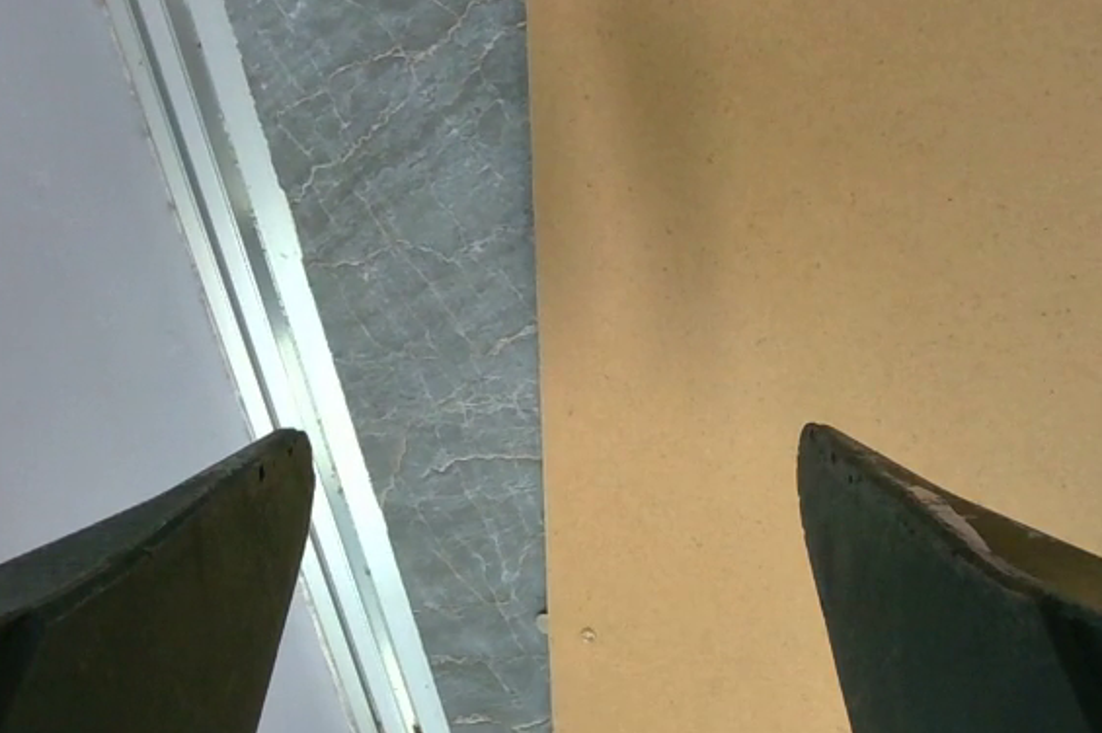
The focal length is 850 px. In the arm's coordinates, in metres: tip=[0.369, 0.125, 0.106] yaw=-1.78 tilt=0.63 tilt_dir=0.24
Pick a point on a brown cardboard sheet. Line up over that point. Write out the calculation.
Brown cardboard sheet: pixel (952, 110)
Going straight down, the gripper lands at: (657, 302)
Offset right in the image ~ 0.070 m
Offset up in the image ~ 0.053 m
Image right, in the arm's axes = (cos(yaw), sin(yaw)) = (cos(-1.78), sin(-1.78)) = (-0.208, -0.978)
Image up, in the arm's axes = (-sin(yaw), cos(yaw)) = (0.978, -0.208)
Move = offset right * image right + offset up * image up = 0.070 * (-0.208, -0.978) + 0.053 * (0.978, -0.208) = (0.037, -0.079) m
New position = tip + move = (0.369, 0.125) + (0.037, -0.079) = (0.406, 0.046) m
Length of the move = sqrt(0.037**2 + (-0.079)**2) = 0.087 m
Lined up before moving (within 0.02 m)? 0.087 >= 0.02, so no
